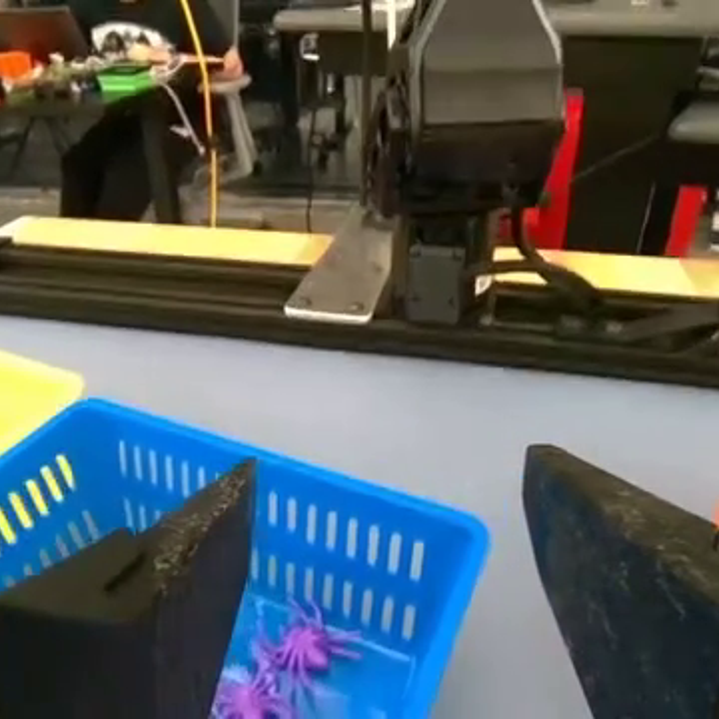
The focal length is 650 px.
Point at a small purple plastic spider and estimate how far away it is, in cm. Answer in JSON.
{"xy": [314, 642], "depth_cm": 20.6}
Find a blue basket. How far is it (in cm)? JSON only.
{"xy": [362, 550], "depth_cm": 20.0}
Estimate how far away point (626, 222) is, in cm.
64.0
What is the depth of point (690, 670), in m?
0.063
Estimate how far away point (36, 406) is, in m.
0.258
